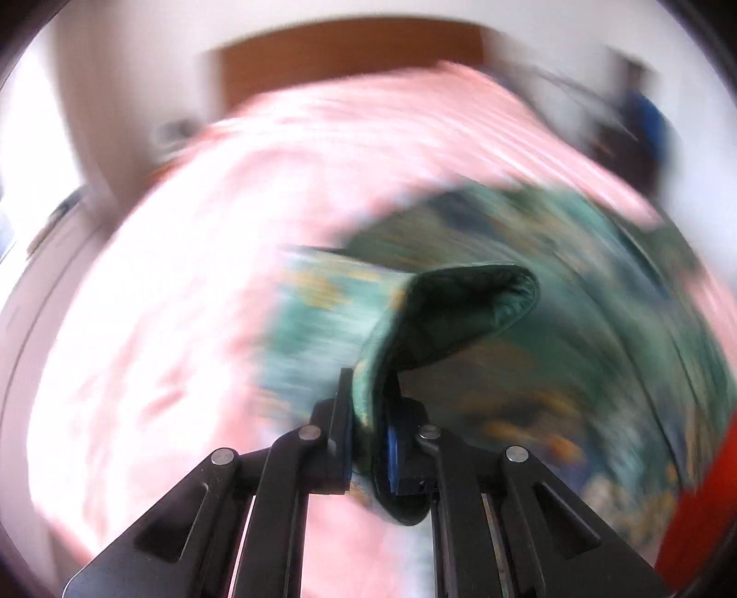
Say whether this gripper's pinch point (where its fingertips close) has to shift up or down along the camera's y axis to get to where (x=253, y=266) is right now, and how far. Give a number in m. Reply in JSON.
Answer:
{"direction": "up", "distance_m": 0.089}

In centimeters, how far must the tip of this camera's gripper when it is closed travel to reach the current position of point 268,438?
13.3

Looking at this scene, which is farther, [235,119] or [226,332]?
[235,119]

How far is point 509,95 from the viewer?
1201 millimetres

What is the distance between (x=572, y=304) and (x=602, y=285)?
9.0 centimetres

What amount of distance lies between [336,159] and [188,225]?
1.257ft

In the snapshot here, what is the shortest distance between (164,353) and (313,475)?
31.2 cm

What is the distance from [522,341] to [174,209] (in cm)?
74.1

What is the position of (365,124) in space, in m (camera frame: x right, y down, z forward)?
(-0.003, -0.649, 0.873)

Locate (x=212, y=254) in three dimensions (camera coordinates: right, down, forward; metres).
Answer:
(-0.245, -0.083, 0.402)

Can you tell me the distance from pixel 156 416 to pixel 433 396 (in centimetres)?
28.1

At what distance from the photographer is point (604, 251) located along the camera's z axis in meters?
0.332

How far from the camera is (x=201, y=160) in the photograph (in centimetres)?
85.1

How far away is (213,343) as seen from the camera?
0.283 meters

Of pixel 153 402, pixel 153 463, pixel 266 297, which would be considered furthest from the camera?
pixel 266 297

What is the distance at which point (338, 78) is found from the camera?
130.5cm

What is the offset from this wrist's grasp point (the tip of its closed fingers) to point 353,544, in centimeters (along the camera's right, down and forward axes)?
(-1.0, 14.4, 2.8)

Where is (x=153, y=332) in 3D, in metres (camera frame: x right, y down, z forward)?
(-0.279, 0.035, 0.296)

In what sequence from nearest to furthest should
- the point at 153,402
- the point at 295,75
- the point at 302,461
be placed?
1. the point at 302,461
2. the point at 153,402
3. the point at 295,75

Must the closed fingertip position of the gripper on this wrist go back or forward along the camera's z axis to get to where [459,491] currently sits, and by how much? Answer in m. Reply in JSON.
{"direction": "back", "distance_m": 0.081}

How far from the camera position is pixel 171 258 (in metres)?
0.407

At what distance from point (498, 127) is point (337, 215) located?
90.2 cm

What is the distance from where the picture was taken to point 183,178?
743mm

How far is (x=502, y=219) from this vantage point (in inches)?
15.04

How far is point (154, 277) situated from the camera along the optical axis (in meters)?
0.377

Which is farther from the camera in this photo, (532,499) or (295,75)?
(295,75)
